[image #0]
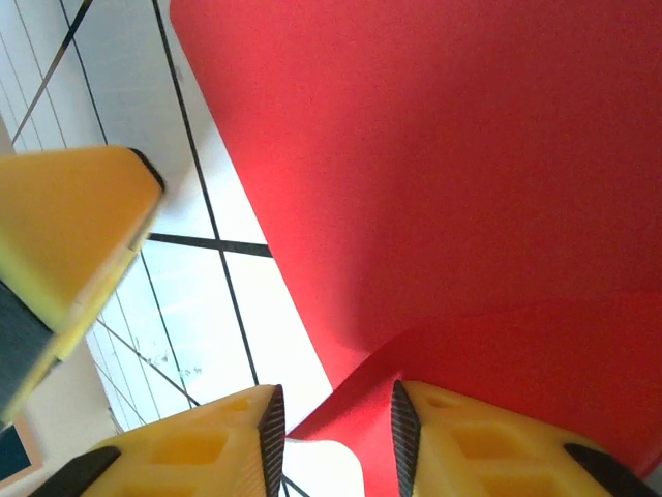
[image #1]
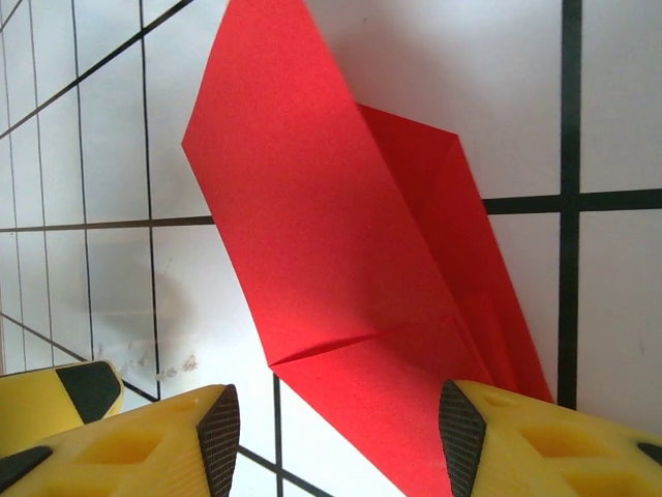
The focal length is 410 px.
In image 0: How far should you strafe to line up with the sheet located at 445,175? That's 0.017 metres right.
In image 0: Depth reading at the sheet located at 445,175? Maybe 0.069 metres.
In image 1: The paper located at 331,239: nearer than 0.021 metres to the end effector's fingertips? No
